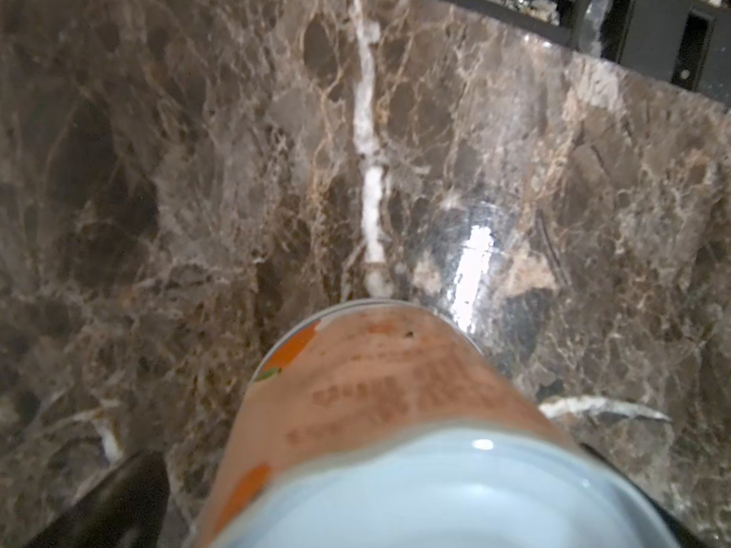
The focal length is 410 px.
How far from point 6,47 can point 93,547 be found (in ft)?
0.34

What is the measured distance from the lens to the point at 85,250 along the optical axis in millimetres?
101

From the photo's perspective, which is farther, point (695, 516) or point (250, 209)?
point (695, 516)

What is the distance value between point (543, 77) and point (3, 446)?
0.546 ft

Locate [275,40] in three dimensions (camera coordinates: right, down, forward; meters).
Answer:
(-0.023, -0.055, 0.098)

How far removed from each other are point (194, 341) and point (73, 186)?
46mm

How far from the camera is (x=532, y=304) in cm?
11.8

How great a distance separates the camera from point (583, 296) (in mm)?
119

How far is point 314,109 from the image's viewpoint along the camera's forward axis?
0.334ft

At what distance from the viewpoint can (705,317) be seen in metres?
0.13

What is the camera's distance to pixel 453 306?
0.376 feet

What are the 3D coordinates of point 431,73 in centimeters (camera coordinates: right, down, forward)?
(1.7, -5.0, 10.4)

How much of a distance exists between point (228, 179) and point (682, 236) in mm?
130

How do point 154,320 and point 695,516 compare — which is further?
point 695,516

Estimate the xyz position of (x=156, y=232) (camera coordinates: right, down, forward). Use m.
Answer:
(-0.052, -0.010, 0.102)

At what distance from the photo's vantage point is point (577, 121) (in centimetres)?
11.1

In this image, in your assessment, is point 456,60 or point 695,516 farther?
point 695,516

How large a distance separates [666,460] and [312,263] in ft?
0.40

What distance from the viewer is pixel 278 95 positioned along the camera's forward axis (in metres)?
0.10

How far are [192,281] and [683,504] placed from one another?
0.16 metres

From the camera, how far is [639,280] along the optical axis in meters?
0.12
